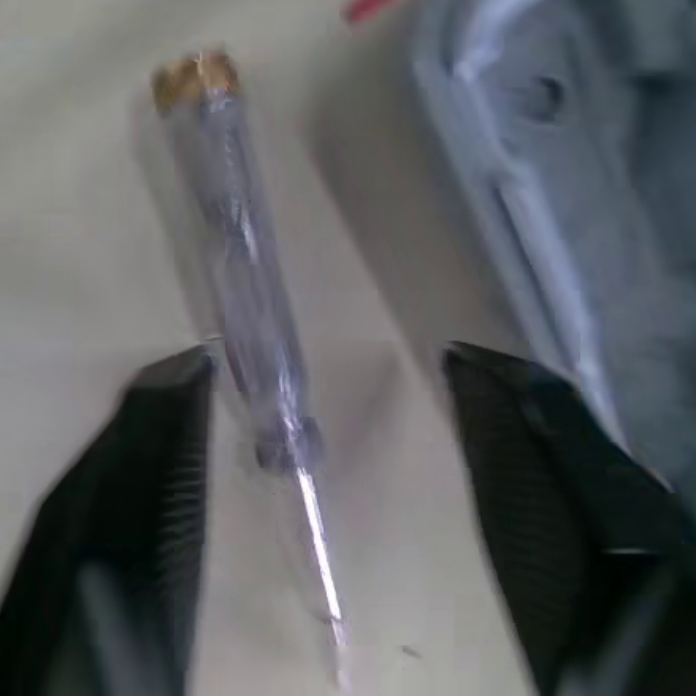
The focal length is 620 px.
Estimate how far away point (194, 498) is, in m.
0.084
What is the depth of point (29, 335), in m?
0.105
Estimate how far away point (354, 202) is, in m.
0.103
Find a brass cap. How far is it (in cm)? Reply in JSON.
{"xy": [186, 78], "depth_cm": 9.5}
